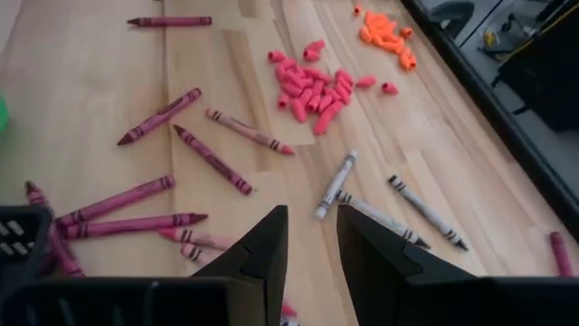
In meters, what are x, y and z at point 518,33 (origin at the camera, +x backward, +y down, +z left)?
(-2.404, -1.080, -1.911)

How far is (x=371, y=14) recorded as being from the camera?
0.45 meters

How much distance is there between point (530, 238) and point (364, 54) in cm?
28.3

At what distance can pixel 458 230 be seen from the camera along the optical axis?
0.905ft

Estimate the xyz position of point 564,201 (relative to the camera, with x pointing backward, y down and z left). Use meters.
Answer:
(-0.311, 0.040, -0.296)

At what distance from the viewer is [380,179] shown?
0.941 ft

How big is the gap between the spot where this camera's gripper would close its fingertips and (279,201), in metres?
0.14

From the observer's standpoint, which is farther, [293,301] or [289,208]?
[289,208]

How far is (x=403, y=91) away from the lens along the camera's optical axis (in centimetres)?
37.1

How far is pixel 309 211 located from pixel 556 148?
2247 mm

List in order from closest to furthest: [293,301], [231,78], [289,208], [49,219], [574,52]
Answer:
[49,219], [293,301], [289,208], [231,78], [574,52]

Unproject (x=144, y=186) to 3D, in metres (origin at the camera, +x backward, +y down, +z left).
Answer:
(-0.221, 0.017, 0.109)

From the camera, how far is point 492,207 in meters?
0.30

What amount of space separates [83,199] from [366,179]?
9.27 inches

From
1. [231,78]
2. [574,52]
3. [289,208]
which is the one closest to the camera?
[289,208]

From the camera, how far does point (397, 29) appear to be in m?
0.45

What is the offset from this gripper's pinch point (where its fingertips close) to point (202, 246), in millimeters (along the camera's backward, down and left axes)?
(-103, 41, 73)

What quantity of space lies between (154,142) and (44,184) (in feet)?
0.26

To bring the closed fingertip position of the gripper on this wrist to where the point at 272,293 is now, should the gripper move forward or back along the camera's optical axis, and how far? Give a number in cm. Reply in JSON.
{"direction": "back", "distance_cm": 4.3}

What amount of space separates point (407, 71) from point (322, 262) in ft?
0.97

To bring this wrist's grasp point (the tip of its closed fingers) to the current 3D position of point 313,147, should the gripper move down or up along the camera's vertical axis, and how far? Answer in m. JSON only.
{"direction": "up", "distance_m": 0.035}

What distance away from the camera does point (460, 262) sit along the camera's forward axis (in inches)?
10.12

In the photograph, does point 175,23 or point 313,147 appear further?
point 175,23

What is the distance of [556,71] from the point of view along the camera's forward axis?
1693 millimetres

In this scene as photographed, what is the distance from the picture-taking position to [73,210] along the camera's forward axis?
0.671 ft

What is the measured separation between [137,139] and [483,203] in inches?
13.44

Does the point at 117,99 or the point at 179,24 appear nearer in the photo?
the point at 117,99
